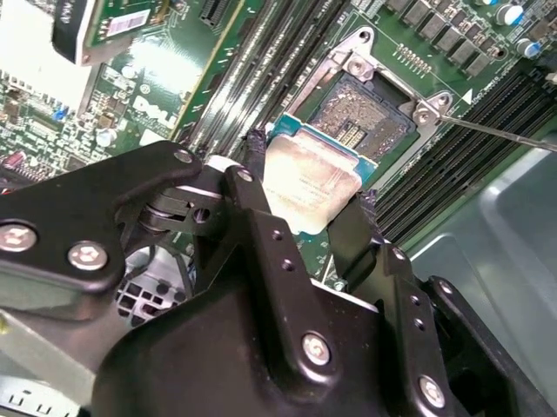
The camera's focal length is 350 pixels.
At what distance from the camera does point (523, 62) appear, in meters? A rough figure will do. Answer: 0.17
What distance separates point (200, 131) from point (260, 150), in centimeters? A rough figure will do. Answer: 8
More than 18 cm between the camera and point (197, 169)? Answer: No
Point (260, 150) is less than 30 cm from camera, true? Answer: Yes
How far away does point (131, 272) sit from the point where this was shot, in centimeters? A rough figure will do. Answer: 28
